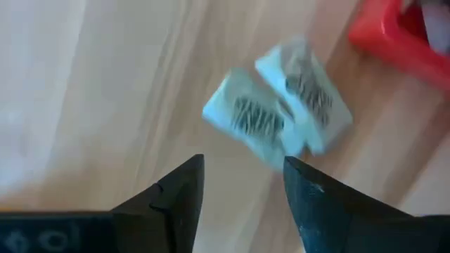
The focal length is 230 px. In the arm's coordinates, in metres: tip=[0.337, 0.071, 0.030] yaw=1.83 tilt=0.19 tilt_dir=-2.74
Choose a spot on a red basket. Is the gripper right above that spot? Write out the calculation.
Red basket: pixel (394, 35)
Going straight down, the gripper lands at: (244, 151)
Gap right in the image ≈ 0.052 m
Gap up in the image ≈ 0.056 m
Image right, in the arm's axes = (cos(yaw), sin(yaw)) = (cos(1.83), sin(1.83)) = (-0.256, 0.967)
Image up, in the arm's axes = (-sin(yaw), cos(yaw)) = (-0.967, -0.256)
Move = gap right × image right + gap up × image up = 0.052 × (-0.256, 0.967) + 0.056 × (-0.967, -0.256) = (-0.067, 0.036) m
Goal = tip + move = (0.337, 0.071) + (-0.067, 0.036) = (0.270, 0.107) m
Length of the move = √((-0.067)² + 0.036²) = 0.076 m
Lined up (within 0.02 m)? 0.076 ≥ 0.02, so no
